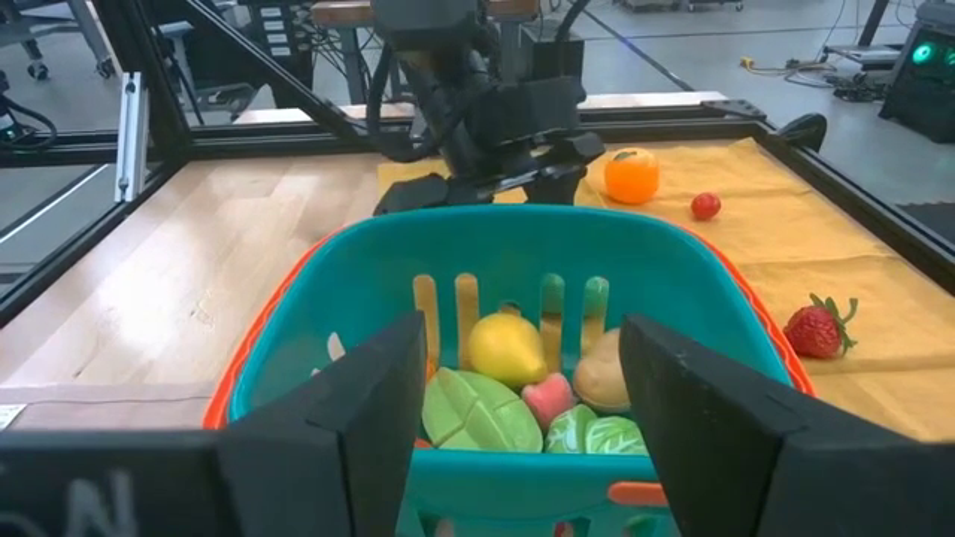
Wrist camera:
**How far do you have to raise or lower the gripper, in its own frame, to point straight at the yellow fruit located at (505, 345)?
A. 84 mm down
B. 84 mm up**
A.

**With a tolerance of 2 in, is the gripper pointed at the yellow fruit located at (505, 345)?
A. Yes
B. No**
B.

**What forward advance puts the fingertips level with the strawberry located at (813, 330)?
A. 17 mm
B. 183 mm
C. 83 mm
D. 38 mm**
B.

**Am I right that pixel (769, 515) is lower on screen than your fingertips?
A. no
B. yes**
B.

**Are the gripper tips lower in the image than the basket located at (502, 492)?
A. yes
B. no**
B.

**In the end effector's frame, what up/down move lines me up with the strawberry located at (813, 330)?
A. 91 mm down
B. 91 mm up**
A.

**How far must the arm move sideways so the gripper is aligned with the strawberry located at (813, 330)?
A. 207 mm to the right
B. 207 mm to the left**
A.

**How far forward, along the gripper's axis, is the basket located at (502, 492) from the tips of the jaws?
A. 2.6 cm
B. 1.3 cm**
A.

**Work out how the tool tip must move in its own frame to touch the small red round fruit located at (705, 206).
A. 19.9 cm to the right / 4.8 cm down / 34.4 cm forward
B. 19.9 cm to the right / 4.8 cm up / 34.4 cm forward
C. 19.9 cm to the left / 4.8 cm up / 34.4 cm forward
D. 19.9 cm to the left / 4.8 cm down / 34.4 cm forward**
A.

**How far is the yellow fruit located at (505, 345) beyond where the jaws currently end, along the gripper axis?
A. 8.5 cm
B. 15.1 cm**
B.

